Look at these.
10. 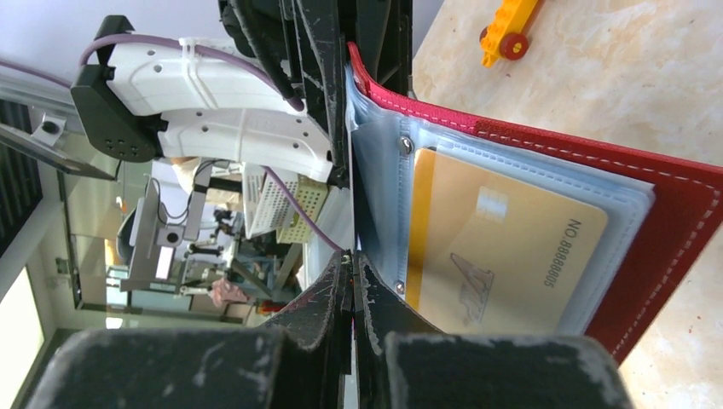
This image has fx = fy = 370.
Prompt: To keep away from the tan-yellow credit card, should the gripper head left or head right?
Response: left

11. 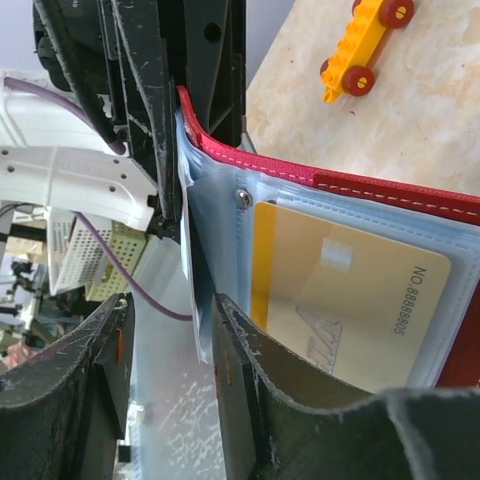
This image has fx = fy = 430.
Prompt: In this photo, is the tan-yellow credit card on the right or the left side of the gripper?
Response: right

